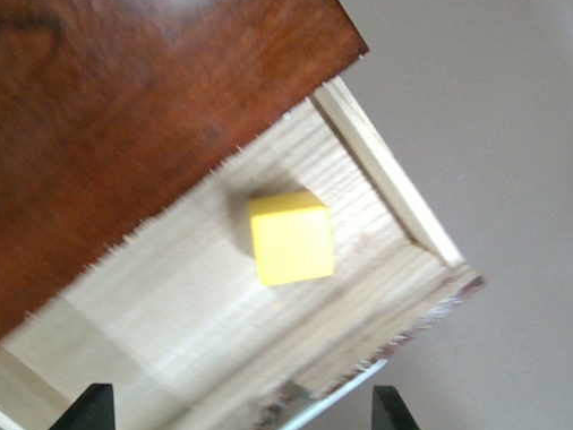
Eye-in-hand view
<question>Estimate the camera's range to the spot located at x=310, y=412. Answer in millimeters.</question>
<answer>301 millimetres</answer>
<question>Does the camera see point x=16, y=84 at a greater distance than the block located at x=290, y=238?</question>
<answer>no</answer>
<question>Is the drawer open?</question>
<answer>Yes, it is pulled open.</answer>
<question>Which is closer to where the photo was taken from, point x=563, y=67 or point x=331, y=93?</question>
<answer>point x=331, y=93</answer>
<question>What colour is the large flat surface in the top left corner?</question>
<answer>It is a glossy reddish brown.</answer>
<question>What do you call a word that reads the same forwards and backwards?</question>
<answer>A palindrome</answer>
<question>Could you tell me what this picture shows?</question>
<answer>A yellow block sits inside an open, pale wooden drawer beneath a reddish-brown wooden top, with a plain grey surface beyond.</answer>
